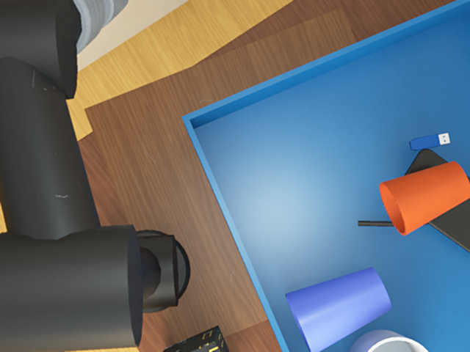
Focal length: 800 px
camera to the USB stick @ (x=429, y=141) distance pls
[cm] Tell me briefly.
=> From the viewpoint of this photo, the USB stick @ (x=429, y=141) is 95.8 centimeters away.
What distance separates point (x=290, y=130) from the USB stick @ (x=429, y=141) (cm)? Tell me briefly.
=> distance from point (x=290, y=130) to the USB stick @ (x=429, y=141) is roughly 16.9 centimeters
What's the z-distance of point (x=139, y=43) from the camera (cm)? Tell me briefly.
=> From where the picture was taken, point (x=139, y=43) is about 180.4 centimeters away.
what's the real distance point (x=139, y=43) to the cup @ (x=424, y=195)
[cm] Tell me briefly.
=> The estimated distance from the cup @ (x=424, y=195) to point (x=139, y=43) is 105.6 centimeters.
Camera distance of the cup @ (x=424, y=195) (cm)? Tell me briefly.
=> From the lens, the cup @ (x=424, y=195) is about 89.2 centimeters away.
Find the distance between point (x=356, y=343) and the camera. [cm] Tell me briefly.
=> Looking through the camera, point (x=356, y=343) is about 95.8 centimeters away.
Let me know the depth of point (x=325, y=179). [cm] Tell me briefly.
=> Relative to the camera, point (x=325, y=179) sits at a depth of 99.3 centimeters.
